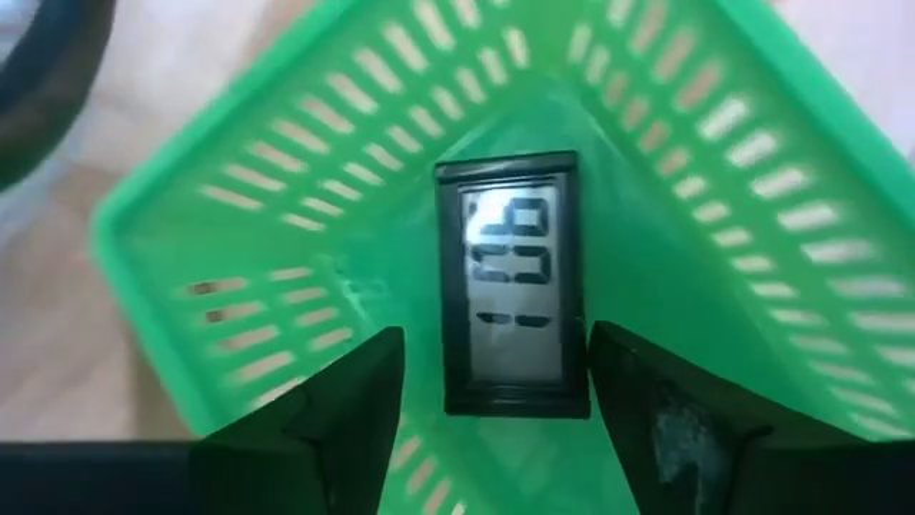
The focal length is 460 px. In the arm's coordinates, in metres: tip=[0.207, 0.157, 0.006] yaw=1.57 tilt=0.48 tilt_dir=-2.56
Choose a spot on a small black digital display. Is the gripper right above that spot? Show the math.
Small black digital display: at (511, 279)
Going straight down, the gripper lands at: (503, 342)
Error right in the picture ≈ 0.004 m
Error up in the picture ≈ 0.015 m
Picture right, in the arm's axes = (cos(yaw), sin(yaw)) = (cos(1.57), sin(1.57)) = (0.001, 1.000)
Picture up, in the arm's axes = (-sin(yaw), cos(yaw)) = (-1.000, 0.001)
Move = error right × picture right + error up × picture up = 0.004 × (0.001, 1.000) + 0.015 × (-1.000, 0.001) = (-0.015, 0.004) m
Target = tip + move = (0.207, 0.157) + (-0.015, 0.004) = (0.192, 0.161) m
Length of the move = √((-0.015)² + 0.004²) = 0.016 m
Lined up (within 0.02 m)? 0.016 < 0.02, so yes
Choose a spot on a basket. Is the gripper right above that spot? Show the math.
Basket: at (288, 215)
Going straight down, the gripper lands at: (503, 342)
Error right in the picture ≈ -0.050 m
Error up in the picture ≈ 0.030 m
Picture right, in the arm's axes = (cos(yaw), sin(yaw)) = (cos(1.57), sin(1.57)) = (0.001, 1.000)
Picture up, in the arm's axes = (-sin(yaw), cos(yaw)) = (-1.000, 0.001)
Move = error right × picture right + error up × picture up = -0.050 × (0.001, 1.000) + 0.030 × (-1.000, 0.001) = (-0.030, -0.050) m
Target = tip + move = (0.207, 0.157) + (-0.030, -0.050) = (0.177, 0.107) m
Length of the move = √((-0.030)² + (-0.050)²) = 0.058 m
Lined up (within 0.02 m)? 0.058 ≥ 0.02, so no
